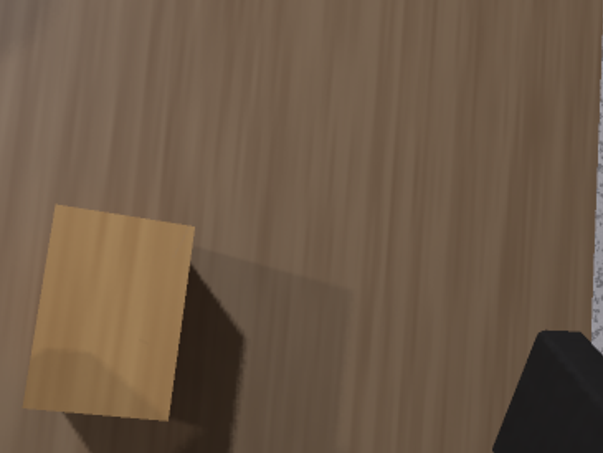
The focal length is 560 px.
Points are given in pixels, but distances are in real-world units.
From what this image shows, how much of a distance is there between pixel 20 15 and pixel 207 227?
0.07 meters

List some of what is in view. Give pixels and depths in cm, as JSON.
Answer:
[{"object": "block", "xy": [109, 314], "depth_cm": 10.9}]

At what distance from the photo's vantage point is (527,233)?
0.19 metres

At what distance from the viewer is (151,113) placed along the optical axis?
5.92 inches

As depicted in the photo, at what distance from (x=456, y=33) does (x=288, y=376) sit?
0.387ft

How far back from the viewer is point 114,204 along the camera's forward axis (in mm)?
144

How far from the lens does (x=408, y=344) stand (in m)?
0.17

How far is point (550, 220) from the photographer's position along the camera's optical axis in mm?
192

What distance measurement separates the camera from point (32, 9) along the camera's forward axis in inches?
5.59

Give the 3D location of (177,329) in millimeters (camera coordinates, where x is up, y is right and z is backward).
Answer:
(-21, -26, -113)

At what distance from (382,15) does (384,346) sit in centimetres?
9.9

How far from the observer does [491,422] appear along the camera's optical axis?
0.580ft

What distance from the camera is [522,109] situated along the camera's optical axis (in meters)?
0.19

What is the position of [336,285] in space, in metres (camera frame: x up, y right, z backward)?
(-0.017, 0.009, -0.164)

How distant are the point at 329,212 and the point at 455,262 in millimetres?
43
